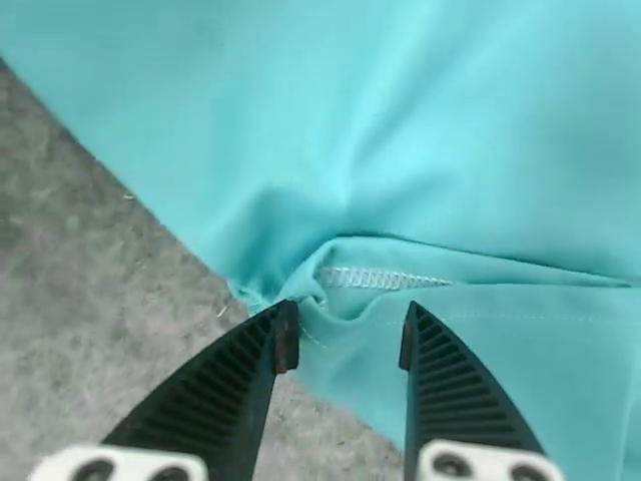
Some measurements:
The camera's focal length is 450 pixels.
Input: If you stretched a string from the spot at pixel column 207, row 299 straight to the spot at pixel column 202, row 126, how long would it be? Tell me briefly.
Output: ~56 mm
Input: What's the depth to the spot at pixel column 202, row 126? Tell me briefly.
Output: That's 131 mm.
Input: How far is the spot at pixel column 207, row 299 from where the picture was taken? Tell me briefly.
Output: Roughly 150 mm from the viewpoint.
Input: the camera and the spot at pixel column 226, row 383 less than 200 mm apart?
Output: yes
